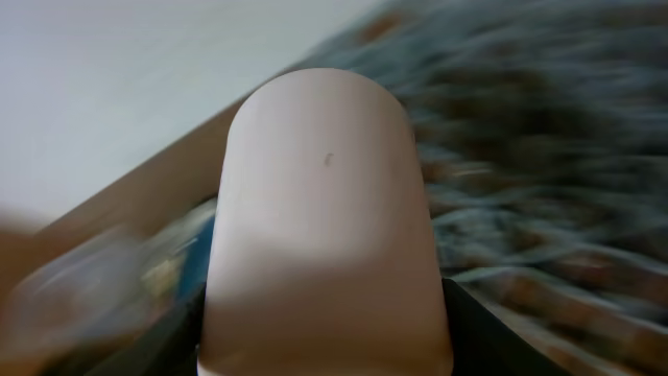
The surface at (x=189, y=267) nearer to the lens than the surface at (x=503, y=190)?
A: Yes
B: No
B
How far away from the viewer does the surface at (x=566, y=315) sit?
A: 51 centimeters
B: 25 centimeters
B
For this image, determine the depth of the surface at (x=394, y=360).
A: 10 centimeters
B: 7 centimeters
B
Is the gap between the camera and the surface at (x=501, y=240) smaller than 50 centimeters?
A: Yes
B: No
A
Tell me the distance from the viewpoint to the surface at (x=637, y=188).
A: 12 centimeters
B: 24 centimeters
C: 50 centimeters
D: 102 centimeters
B
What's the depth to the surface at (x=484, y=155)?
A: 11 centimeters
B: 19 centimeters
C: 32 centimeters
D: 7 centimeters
C
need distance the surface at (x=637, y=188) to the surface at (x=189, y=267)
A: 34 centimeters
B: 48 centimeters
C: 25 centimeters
B
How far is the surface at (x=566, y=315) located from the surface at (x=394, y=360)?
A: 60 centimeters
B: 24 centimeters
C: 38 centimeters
B
